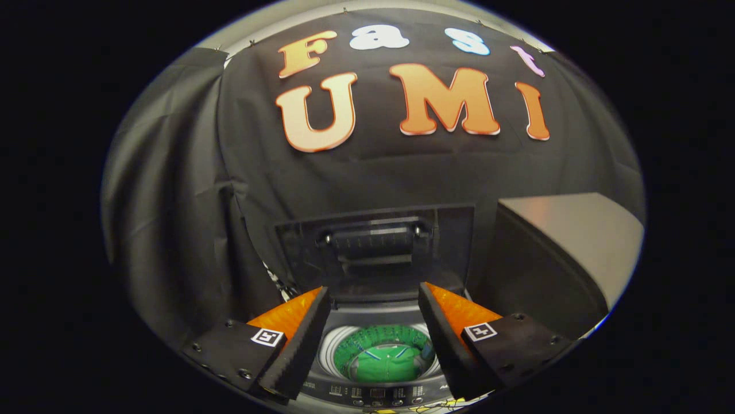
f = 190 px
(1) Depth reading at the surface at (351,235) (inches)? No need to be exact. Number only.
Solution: 12
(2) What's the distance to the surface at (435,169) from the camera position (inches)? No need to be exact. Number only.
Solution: 23
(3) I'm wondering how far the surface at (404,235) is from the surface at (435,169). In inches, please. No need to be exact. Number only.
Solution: 16
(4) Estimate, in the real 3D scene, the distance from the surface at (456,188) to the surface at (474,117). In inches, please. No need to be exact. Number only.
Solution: 12
